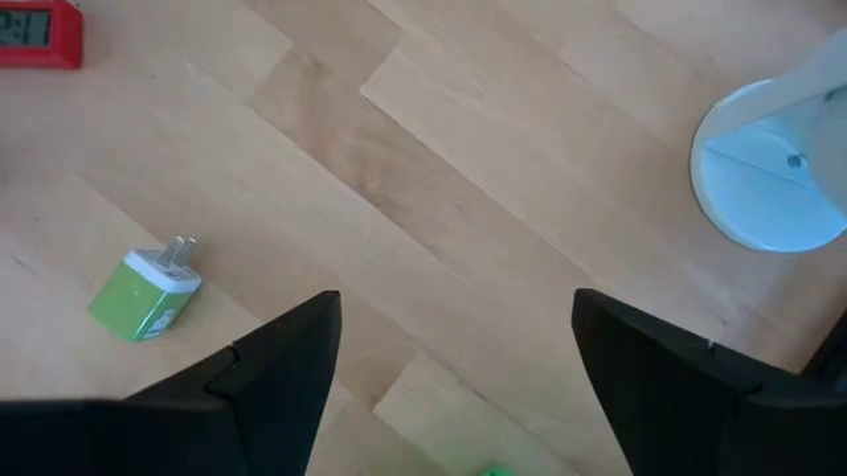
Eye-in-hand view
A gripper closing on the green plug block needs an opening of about 1.5 in.
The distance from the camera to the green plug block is 8.5 in.
